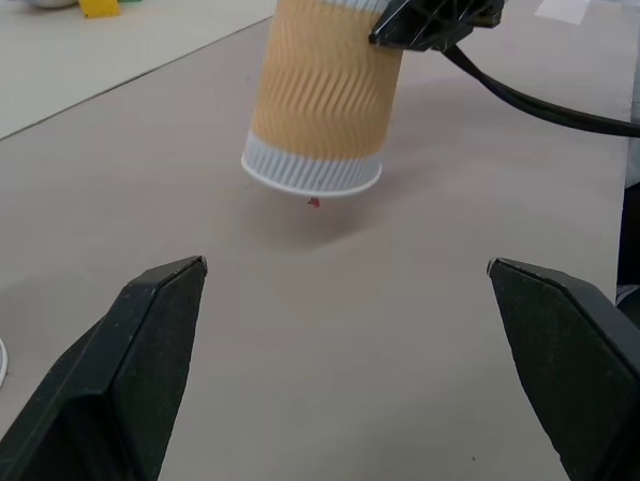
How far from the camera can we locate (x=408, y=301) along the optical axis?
0.210m

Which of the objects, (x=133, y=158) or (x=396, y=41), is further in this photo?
(x=133, y=158)

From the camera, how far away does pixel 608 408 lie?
0.063 m

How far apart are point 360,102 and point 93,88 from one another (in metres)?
0.286

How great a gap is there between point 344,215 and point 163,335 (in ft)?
0.617

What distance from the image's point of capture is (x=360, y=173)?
20.6cm

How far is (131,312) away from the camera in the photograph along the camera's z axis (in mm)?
68

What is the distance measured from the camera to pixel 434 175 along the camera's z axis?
286mm

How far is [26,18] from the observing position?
1.520 feet

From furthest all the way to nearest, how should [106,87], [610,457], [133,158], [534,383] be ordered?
[106,87]
[133,158]
[534,383]
[610,457]

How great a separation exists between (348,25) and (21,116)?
0.290 m

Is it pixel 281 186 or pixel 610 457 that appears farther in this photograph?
pixel 281 186

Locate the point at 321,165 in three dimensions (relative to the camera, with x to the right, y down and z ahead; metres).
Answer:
(0.000, -0.035, 0.196)

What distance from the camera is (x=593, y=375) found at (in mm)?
67

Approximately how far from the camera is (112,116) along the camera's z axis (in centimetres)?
32.9

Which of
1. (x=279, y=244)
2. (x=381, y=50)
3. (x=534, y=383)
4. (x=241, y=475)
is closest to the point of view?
(x=534, y=383)

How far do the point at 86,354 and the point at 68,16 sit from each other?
56.0cm

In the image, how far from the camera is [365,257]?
231 mm

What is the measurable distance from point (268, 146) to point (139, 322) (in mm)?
142

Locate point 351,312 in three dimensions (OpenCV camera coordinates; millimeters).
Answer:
(15, 35, 205)

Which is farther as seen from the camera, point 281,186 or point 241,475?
point 281,186

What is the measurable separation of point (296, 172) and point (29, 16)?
18.74 inches

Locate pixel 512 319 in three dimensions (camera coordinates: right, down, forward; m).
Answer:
(0.042, 0.017, 0.092)
